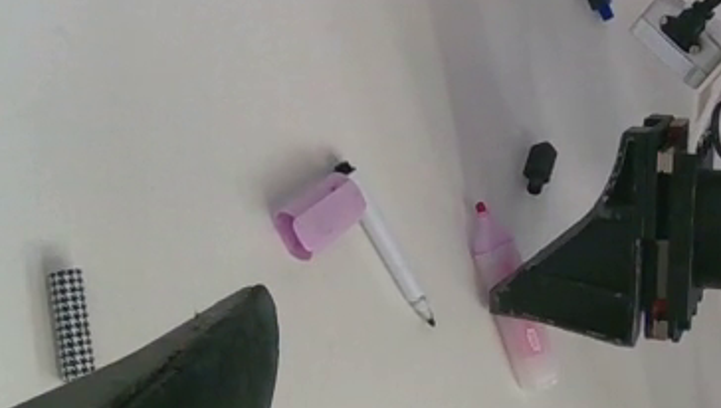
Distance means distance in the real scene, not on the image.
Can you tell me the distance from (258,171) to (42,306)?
100mm

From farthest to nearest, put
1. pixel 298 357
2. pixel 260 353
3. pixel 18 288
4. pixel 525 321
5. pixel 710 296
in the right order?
pixel 710 296 → pixel 525 321 → pixel 298 357 → pixel 18 288 → pixel 260 353

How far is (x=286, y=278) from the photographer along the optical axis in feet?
1.16

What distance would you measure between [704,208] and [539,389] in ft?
0.48

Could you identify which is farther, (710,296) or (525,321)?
(710,296)

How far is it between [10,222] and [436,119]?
0.717 feet

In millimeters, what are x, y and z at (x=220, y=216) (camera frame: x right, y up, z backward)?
(-51, -5, -337)

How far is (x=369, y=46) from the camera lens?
1.369 ft

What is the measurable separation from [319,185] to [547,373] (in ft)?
0.58

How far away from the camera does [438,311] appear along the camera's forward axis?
0.41 metres

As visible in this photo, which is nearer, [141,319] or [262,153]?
[141,319]

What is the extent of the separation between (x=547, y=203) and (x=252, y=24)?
21.5 cm

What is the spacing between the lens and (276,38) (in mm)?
377

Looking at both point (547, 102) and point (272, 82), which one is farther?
point (547, 102)

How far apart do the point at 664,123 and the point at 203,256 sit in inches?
8.14

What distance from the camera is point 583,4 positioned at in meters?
0.59

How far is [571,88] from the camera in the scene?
0.55 meters

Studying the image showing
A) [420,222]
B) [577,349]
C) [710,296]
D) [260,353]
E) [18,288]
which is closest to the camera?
[260,353]

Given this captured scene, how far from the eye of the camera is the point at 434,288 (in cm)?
41.3

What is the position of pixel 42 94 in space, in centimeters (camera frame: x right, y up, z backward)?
(-10.1, 3.6, -30.1)

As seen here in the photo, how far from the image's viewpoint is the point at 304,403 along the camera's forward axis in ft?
1.13

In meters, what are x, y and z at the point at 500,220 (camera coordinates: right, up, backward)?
(0.077, -0.009, -0.460)

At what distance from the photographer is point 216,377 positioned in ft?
0.41
